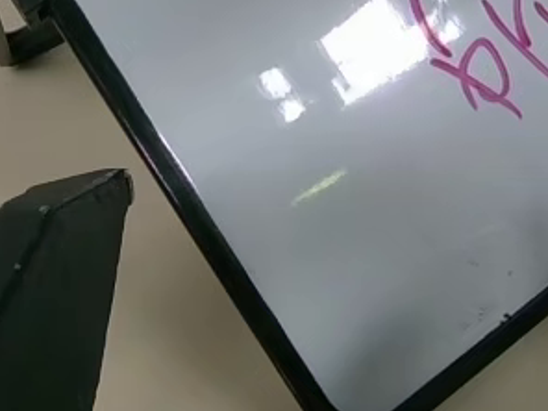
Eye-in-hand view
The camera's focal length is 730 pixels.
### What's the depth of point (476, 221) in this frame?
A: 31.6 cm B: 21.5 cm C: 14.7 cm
C

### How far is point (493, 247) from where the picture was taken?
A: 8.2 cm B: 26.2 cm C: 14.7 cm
C

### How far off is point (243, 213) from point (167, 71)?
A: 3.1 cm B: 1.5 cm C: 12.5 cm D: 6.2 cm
A

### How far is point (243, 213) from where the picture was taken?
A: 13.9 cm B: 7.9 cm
A

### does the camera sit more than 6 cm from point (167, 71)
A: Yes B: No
A

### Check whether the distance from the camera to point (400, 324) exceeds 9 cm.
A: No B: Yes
B

